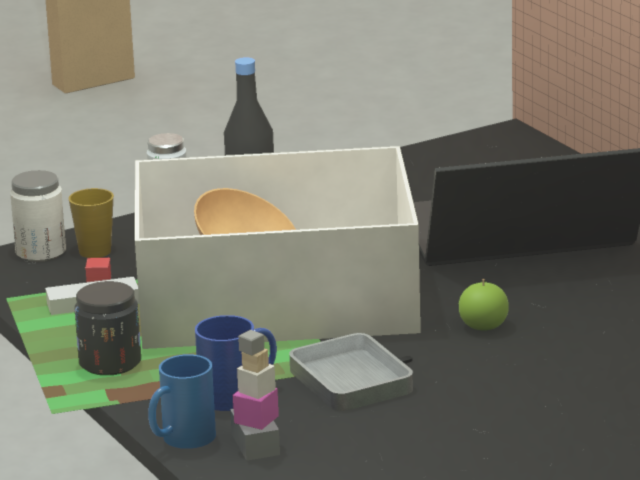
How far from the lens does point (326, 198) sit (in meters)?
4.017

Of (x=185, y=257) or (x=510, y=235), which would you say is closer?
(x=185, y=257)

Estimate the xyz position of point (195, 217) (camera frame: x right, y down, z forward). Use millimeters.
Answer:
(-182, -33, 3861)

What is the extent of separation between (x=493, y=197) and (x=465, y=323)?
0.226 m

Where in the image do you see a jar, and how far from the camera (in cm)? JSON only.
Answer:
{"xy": [107, 328], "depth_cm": 366.3}

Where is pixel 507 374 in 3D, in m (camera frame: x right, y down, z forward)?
(0.260, 0.187, 3.661)

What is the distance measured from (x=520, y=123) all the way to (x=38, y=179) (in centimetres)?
92.2

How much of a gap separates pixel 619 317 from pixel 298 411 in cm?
53.3

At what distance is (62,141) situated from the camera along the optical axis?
252.99 inches

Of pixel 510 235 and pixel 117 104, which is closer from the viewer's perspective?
pixel 510 235

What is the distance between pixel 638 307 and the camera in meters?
3.844

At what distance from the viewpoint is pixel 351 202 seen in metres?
4.022

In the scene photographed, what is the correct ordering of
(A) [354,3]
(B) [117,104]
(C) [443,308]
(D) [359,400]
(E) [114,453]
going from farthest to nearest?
1. (A) [354,3]
2. (B) [117,104]
3. (E) [114,453]
4. (C) [443,308]
5. (D) [359,400]

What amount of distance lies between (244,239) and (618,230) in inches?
25.11

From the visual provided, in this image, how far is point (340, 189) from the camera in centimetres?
401.2

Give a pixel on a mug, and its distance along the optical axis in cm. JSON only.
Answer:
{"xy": [185, 402], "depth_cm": 346.7}

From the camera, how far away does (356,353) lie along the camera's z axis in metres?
3.730

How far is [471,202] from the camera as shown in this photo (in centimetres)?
390.9

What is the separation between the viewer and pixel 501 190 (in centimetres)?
390.0
